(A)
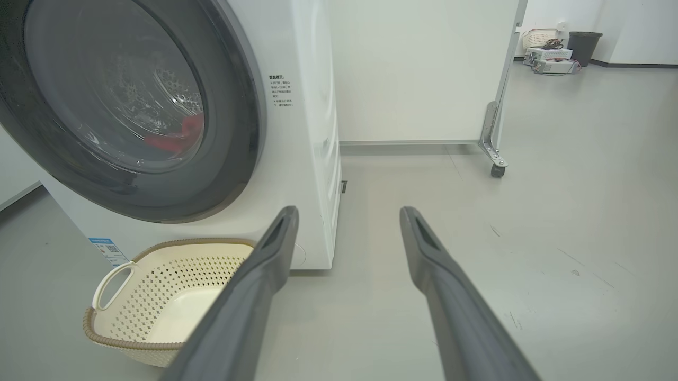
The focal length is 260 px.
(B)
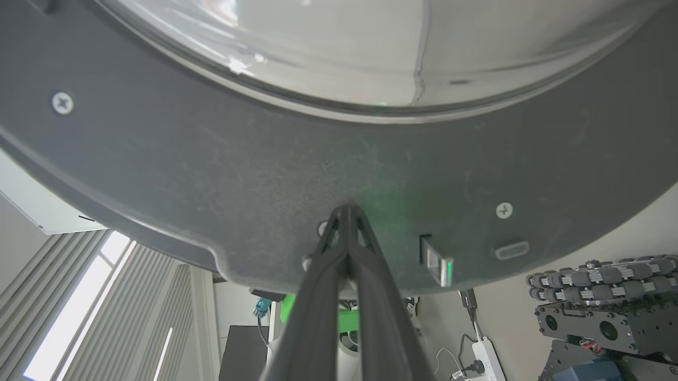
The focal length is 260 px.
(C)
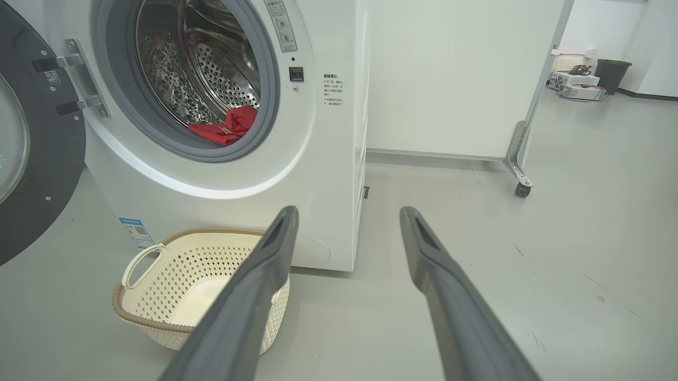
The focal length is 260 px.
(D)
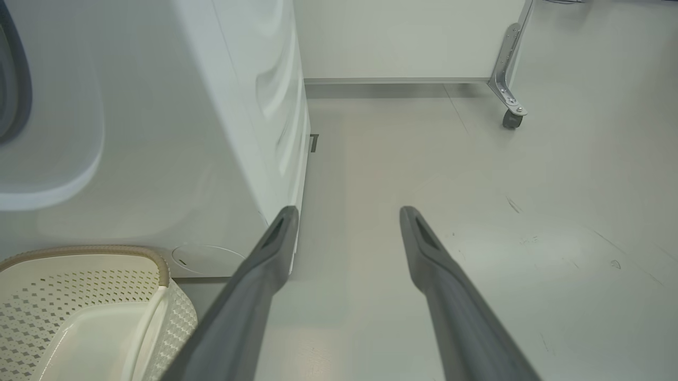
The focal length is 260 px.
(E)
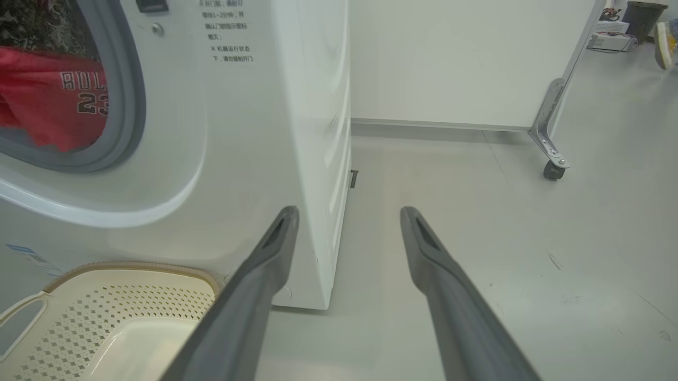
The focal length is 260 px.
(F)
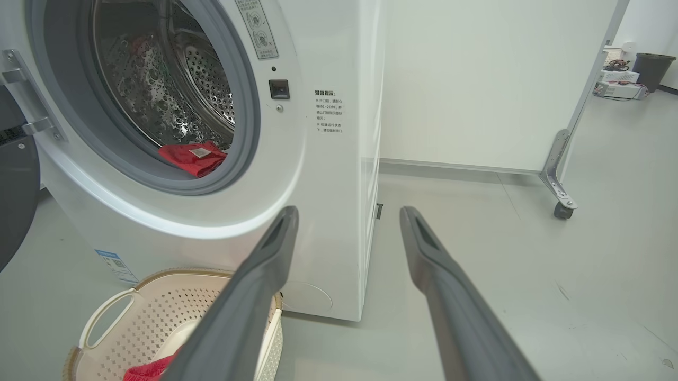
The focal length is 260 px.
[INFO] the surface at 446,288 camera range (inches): 2.7
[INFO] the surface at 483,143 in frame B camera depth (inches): 4.4
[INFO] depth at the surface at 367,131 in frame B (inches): 4.3
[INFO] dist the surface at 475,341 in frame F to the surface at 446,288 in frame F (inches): 0.6
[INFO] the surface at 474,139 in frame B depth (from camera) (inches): 4.4
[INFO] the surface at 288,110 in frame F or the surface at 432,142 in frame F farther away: surface at 432,142 in frame F
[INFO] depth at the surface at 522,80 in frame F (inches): 26.7
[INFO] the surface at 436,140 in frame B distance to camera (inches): 4.3
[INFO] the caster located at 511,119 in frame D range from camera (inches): 26.5
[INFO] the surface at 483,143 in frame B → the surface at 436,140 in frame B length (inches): 0.8
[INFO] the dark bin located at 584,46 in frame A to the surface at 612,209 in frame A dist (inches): 80.7
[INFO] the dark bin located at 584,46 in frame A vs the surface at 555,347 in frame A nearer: surface at 555,347 in frame A
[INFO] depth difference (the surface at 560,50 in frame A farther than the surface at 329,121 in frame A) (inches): 57.6
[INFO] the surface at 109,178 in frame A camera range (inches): 17.0
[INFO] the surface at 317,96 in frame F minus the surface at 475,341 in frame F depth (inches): 7.8
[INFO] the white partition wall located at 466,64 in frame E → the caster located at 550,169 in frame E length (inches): 13.8
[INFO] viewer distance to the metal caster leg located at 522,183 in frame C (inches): 33.6
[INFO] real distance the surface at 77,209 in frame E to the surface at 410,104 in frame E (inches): 29.3
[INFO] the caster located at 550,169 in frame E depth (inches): 26.2
